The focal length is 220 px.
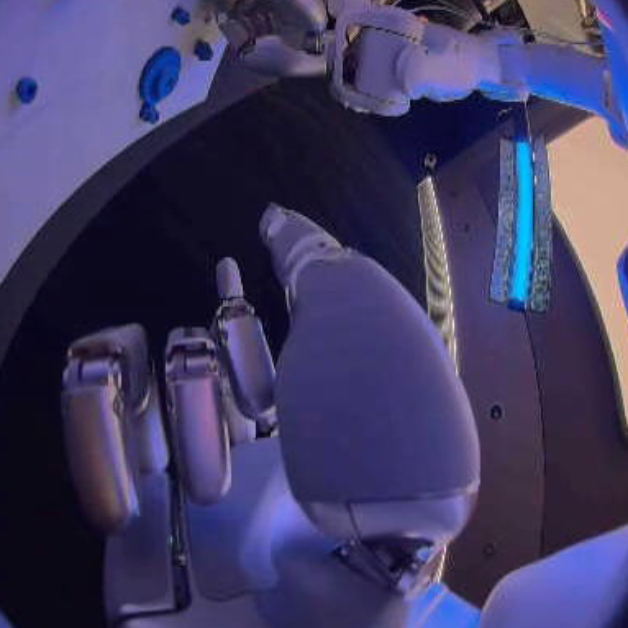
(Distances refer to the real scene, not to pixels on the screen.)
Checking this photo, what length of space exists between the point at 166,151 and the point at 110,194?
129 mm

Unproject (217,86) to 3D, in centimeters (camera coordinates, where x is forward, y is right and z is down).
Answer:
(30.4, -17.3, -34.6)

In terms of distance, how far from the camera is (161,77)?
147 millimetres

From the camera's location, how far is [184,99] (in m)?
0.234

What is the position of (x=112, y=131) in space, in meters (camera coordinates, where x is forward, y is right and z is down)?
(0.144, -0.215, -0.161)

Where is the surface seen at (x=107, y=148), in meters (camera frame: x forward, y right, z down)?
(0.151, -0.228, -0.151)

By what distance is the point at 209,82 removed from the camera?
260mm

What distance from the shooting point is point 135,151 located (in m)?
0.217

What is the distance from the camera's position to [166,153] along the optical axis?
11.71 inches

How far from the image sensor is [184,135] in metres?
0.320

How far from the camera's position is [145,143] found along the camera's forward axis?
229 mm

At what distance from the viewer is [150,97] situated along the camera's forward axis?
15.6 centimetres

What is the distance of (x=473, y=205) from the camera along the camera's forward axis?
5.902ft
